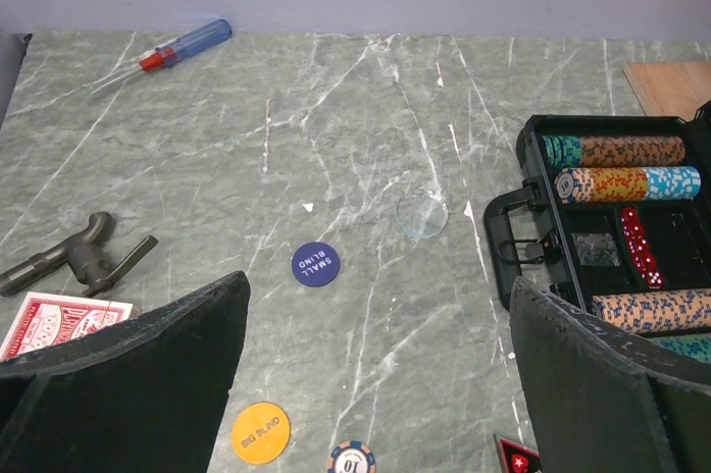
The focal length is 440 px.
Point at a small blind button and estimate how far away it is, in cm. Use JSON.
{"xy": [315, 264], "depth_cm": 44.6}
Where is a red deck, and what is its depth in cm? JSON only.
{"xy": [57, 325], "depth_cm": 37.8}
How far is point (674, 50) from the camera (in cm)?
67.5
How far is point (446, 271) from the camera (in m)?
0.463
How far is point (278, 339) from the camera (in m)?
0.410
